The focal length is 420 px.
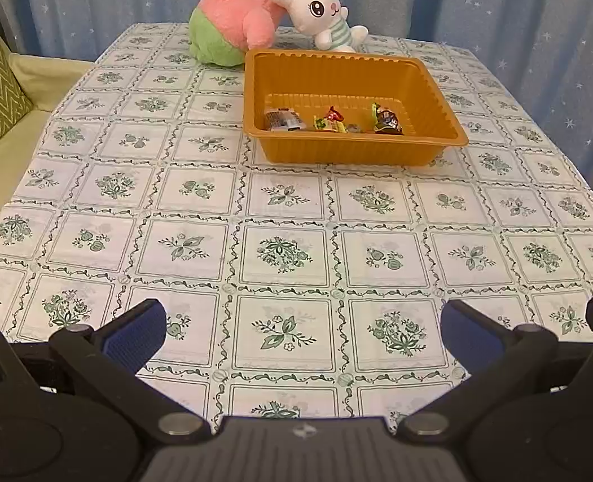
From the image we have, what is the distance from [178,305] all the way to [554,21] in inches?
40.37

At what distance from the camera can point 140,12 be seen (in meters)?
0.988

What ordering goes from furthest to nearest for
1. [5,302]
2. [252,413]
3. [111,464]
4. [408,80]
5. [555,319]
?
[408,80] → [555,319] → [5,302] → [252,413] → [111,464]

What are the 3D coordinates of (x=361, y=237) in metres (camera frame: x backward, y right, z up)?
(-0.440, 0.068, 0.004)

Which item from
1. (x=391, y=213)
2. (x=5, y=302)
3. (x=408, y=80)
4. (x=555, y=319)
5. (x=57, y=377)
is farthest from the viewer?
(x=408, y=80)

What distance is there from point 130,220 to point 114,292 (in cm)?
9.2

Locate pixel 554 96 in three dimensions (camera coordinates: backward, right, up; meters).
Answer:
(-0.918, 0.686, 0.368)

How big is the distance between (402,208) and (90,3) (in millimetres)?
1139

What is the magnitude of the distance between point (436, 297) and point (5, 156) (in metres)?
1.161

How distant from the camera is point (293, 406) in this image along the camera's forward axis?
315 millimetres

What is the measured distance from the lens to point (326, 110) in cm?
59.3

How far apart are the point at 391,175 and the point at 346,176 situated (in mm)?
59

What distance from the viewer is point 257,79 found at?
21.41 inches

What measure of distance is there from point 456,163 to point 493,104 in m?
0.234

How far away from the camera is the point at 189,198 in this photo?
457 mm

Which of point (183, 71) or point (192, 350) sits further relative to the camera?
point (183, 71)

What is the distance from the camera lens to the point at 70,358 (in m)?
0.080

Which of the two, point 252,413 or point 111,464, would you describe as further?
point 252,413

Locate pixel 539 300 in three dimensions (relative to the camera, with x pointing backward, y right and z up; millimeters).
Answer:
(-395, 258, -69)

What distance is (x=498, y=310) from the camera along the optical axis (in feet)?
1.263

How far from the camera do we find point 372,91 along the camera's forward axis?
61.8cm

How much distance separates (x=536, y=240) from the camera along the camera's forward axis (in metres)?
0.456
